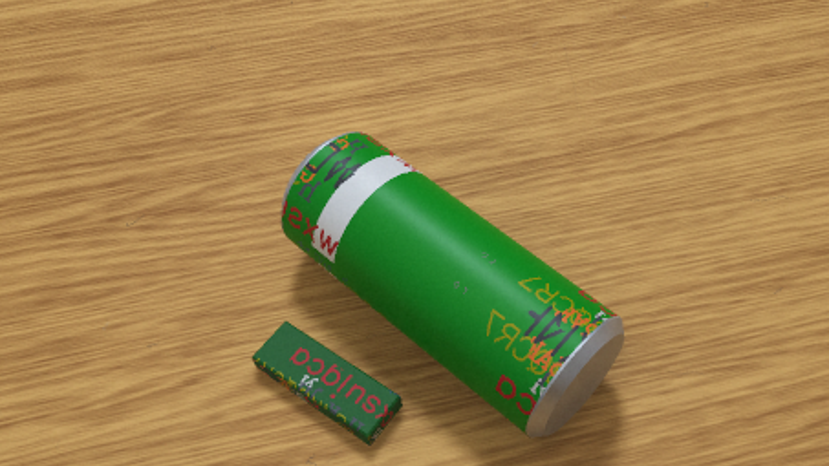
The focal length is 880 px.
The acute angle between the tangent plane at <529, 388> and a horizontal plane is 51°.
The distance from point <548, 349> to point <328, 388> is 8.9 cm.
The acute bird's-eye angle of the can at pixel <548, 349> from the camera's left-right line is 44°.
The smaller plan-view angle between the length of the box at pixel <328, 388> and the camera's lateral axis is 37°.
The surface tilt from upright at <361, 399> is 90°.
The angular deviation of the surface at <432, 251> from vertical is 76°.
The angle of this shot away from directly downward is 35°.
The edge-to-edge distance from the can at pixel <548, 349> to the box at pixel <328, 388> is 1.9 cm.
